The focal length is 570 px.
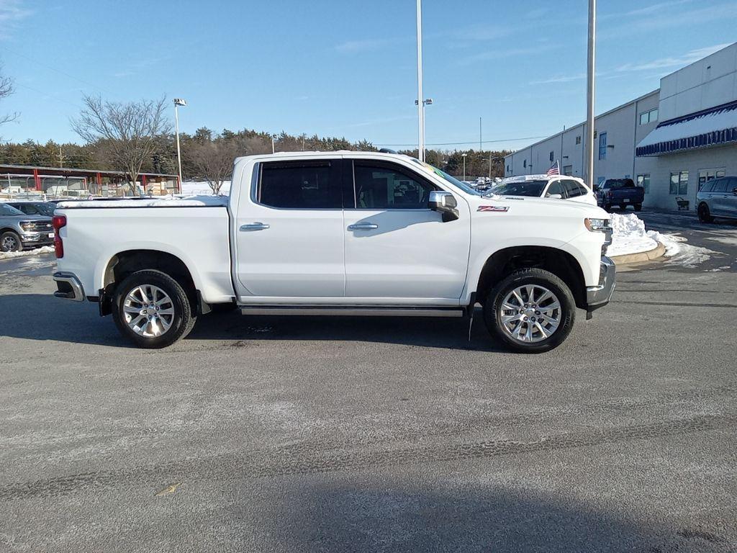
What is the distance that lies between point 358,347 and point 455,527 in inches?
130

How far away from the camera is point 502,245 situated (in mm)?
5648

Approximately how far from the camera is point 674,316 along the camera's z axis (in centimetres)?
729

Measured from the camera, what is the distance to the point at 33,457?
3725 mm

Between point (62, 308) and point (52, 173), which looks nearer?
point (62, 308)

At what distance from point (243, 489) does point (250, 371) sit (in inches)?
84.2

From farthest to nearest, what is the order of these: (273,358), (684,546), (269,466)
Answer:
(273,358) → (269,466) → (684,546)

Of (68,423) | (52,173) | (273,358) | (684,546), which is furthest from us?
(52,173)

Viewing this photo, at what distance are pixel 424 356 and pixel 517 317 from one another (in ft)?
3.32

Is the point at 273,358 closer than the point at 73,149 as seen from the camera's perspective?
Yes

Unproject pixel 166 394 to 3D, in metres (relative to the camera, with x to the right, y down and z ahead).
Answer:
(-1.72, 1.01, 4.81)

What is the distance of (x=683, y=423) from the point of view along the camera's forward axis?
4.06 meters

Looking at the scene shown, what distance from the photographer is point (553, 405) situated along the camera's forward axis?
4.45 meters

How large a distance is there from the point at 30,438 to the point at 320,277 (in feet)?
9.45

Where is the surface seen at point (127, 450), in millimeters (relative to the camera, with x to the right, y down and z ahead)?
(-1624, 1169, 3809)

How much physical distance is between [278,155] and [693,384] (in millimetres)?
4498

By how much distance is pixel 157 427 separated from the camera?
13.7 feet

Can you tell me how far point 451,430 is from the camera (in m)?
4.03

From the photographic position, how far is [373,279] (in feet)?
19.1

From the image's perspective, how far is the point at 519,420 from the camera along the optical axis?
4.17 metres

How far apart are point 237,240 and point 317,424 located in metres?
2.45

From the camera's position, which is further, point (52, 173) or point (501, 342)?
point (52, 173)

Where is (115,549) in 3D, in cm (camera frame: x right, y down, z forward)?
(-123, 133, 276)
